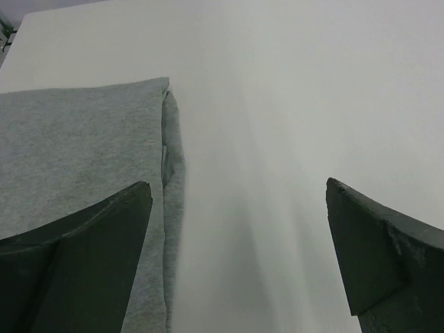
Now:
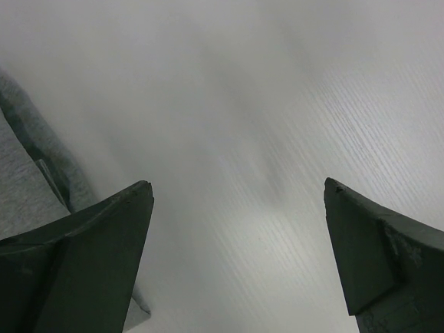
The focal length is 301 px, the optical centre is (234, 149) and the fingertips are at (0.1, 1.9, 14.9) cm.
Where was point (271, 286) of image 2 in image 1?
out of view
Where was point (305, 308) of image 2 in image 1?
out of view
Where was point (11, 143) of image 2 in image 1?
[156, 123]
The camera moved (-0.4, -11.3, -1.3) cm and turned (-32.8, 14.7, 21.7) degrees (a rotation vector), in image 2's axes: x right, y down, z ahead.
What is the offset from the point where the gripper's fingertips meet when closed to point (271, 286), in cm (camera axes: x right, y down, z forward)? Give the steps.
Same point in image 1: out of view, so can't triangulate
Depth: about 24.3 cm
Right of the camera = (x - centre x) * depth / focal length = (271 - 234) * 24.3 / 301 = 3.0 cm
Down from the camera = (y - centre y) * depth / focal length = (286 - 149) * 24.3 / 301 = 11.1 cm
Offset = (right, down, depth) - fingertips = (3.0, 11.1, 24.3) - (0.1, 1.9, 14.9) = (2.9, 9.2, 9.4) cm
Between the fingers? no
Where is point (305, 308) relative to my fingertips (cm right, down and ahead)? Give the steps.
Same point in image 1: out of view, so can't triangulate
Depth: about 24.5 cm
Right of the camera: about 5.8 cm
Down from the camera: about 13.1 cm
Offset = (right, down, depth) - fingertips = (5.8, 13.1, 24.5) - (0.1, 1.9, 14.9) = (5.7, 11.2, 9.6) cm
Between the fingers? no
